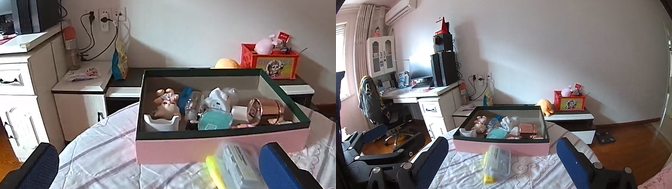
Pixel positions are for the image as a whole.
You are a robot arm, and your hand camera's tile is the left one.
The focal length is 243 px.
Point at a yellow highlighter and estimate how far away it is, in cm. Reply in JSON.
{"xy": [223, 187], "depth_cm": 28.2}
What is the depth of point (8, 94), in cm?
104.8
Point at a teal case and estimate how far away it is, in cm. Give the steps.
Position in the image: (215, 121)
Endpoints: (199, 120), (232, 119)
Size in pixels = √((232 − 199)² + (120 − 119)²) = 33 px
Real size ≈ 5.5 cm
Depth = focal length × real size ÷ size in pixels = 243 × 5.5 ÷ 33 = 40.5 cm
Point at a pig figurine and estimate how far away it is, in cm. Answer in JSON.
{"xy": [167, 105], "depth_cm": 42.5}
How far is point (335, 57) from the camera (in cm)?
147.2
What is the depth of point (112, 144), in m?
0.384
